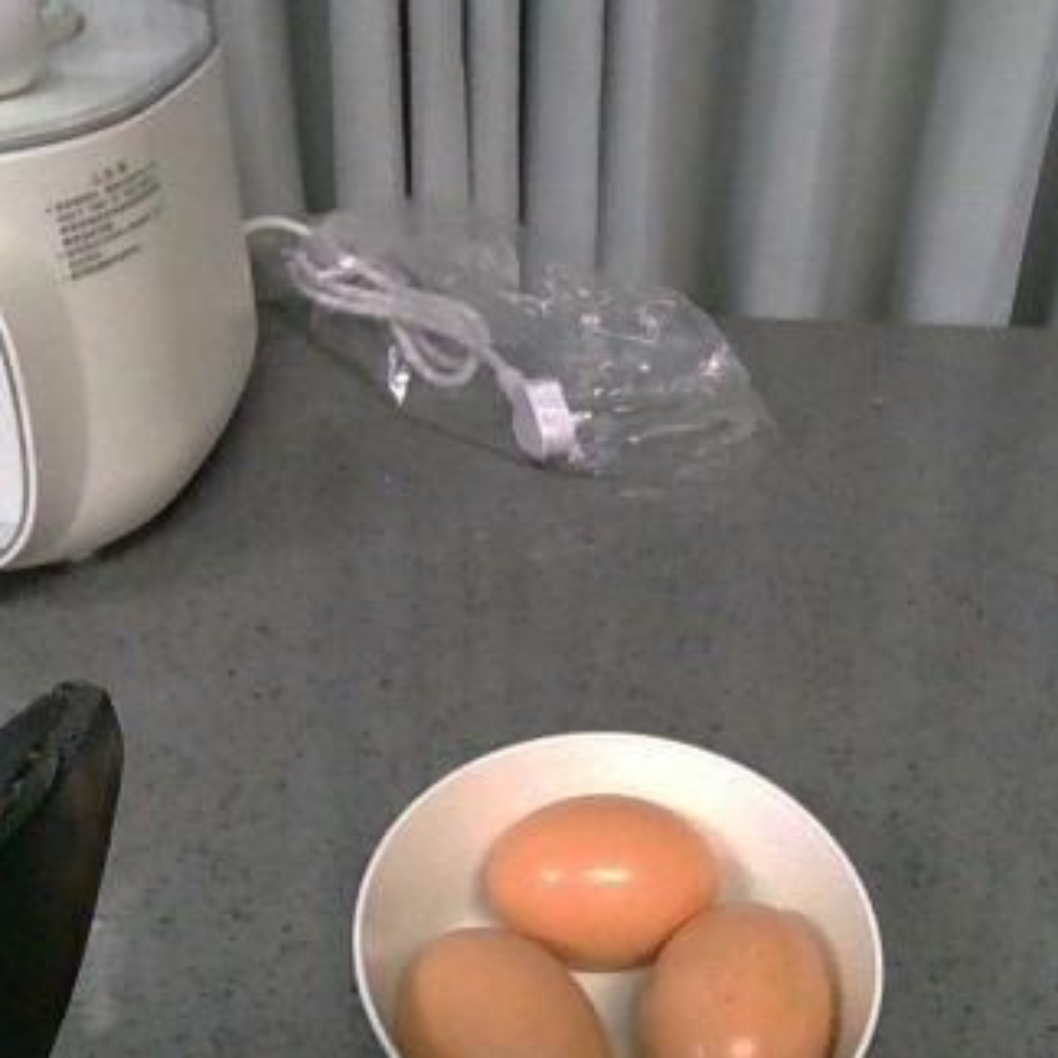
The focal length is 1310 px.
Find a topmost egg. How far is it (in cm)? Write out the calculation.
Position in the image: (599, 876)
Edge pixels: (534, 810), (666, 941)
Span in pixels = √((666 − 534)² + (941 − 810)²) = 186 px
True span ≈ 4.5 cm
Distance = focal length × true span ÷ span in pixels = 1310 × 4.5 ÷ 186 = 31.7 cm
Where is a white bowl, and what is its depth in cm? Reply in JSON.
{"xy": [795, 853], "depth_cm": 31.6}
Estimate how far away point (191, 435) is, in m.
0.48
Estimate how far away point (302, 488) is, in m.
0.53
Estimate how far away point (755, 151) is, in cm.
65.7
